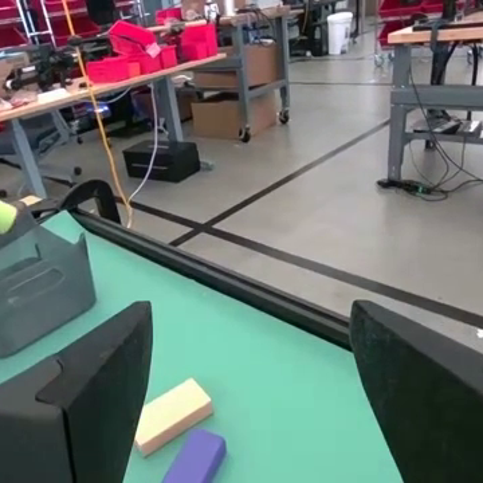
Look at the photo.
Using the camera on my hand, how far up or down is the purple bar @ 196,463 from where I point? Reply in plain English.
Go 17.2 centimeters down.
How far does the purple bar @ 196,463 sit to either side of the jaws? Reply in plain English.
Looks like 1.8 centimeters to the left.
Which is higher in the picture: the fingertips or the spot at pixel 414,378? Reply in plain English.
The fingertips are higher in the picture.
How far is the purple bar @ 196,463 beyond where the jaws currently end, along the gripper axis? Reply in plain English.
Still 11.2 centimeters.
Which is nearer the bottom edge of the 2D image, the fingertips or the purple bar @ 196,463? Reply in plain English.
The purple bar @ 196,463 is nearer the bottom of the 2D image than the fingertips.
